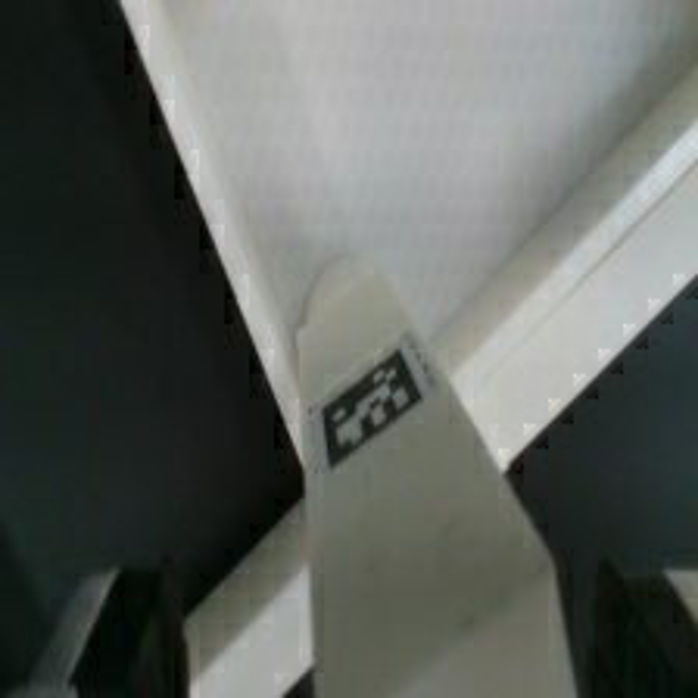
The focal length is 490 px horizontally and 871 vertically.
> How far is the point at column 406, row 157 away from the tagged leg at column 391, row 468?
Approximately 4.1 in.
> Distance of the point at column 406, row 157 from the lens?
It's about 7.0 in away.
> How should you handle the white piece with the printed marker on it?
Grip it firmly by its sides and avoid scraping or covering the marker.
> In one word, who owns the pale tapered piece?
Unknown
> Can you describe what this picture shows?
A close, slightly blurry view shows a pale tapered piece with a black-and-white square-patterned marker, in front of white panels and bars on a dark background.
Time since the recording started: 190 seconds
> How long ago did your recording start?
Your recording started 190 seconds ago.
